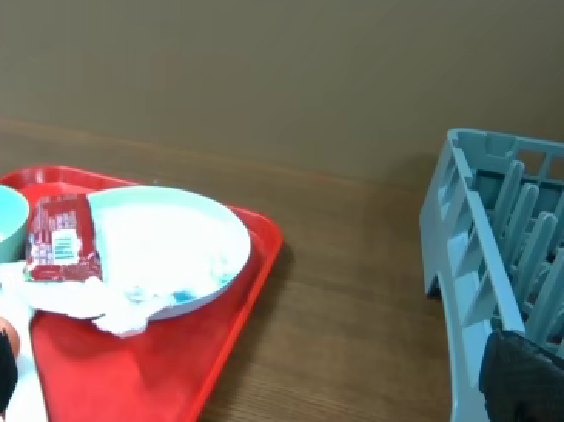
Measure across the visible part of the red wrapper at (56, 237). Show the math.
Physical size ≈ 4.7 cm
Endpoints: (28, 237), (93, 237)
Size in the image = 93 − 28 = 65 px
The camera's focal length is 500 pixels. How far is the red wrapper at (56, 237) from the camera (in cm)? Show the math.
Depth = focal length × physical size / size in the image = 500 × 4.7 / 65 = 36.2 cm
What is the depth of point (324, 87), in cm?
59.2
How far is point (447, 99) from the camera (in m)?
0.565
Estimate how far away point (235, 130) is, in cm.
64.2
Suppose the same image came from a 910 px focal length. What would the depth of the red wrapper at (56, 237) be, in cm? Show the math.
Depth = focal length × physical size / size in the image = 910 × 4.7 / 65 = 65.8 cm
